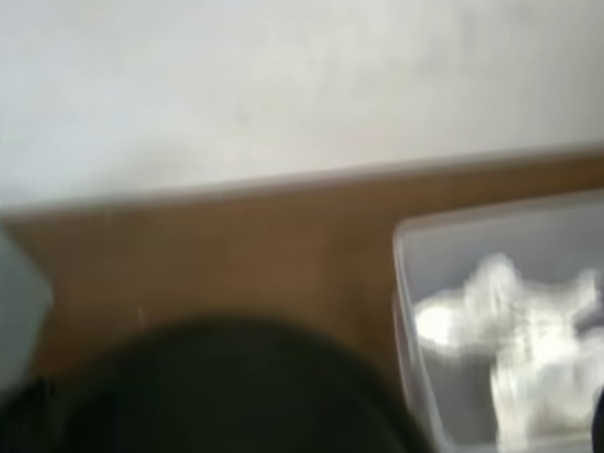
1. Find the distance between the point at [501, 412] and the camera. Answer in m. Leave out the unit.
0.421
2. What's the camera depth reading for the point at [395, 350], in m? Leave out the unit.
0.496
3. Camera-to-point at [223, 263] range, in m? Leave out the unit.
0.586
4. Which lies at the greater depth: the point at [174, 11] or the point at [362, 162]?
point at [362, 162]
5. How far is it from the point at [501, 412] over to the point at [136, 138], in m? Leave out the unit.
0.436
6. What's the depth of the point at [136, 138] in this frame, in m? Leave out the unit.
0.590
